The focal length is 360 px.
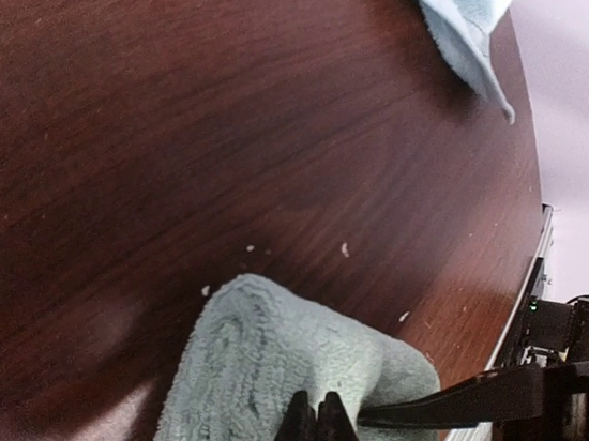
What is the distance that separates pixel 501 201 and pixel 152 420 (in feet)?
1.065

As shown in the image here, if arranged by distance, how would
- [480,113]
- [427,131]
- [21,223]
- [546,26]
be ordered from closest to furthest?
[21,223], [427,131], [480,113], [546,26]

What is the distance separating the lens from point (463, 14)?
0.199m

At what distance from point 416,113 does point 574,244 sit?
54.1 centimetres

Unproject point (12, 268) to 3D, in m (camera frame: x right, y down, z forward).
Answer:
(-0.074, 0.012, 0.074)

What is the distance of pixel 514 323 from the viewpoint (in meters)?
0.368

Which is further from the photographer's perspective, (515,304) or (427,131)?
(515,304)

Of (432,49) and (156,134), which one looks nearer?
(156,134)

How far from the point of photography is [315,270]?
0.474ft

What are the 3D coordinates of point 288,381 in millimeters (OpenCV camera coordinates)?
(-2, 43, 90)

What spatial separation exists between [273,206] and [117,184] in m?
0.056

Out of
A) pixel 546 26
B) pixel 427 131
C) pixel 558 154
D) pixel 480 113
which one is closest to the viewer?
pixel 427 131

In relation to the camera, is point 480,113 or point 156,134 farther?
point 480,113

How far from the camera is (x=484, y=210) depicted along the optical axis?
26.8 cm

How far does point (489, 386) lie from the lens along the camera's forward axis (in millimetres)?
108

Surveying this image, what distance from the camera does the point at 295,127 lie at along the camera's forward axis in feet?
0.436

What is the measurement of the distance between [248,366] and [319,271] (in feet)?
0.195

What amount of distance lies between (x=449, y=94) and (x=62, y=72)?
0.220 m

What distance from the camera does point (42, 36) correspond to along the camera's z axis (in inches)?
2.87

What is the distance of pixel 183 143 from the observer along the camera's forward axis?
10.5 cm

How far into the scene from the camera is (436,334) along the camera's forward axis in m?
0.225

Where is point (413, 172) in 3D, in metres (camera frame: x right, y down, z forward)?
(0.065, -0.026, 0.189)

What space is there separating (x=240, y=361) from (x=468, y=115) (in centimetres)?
23.5
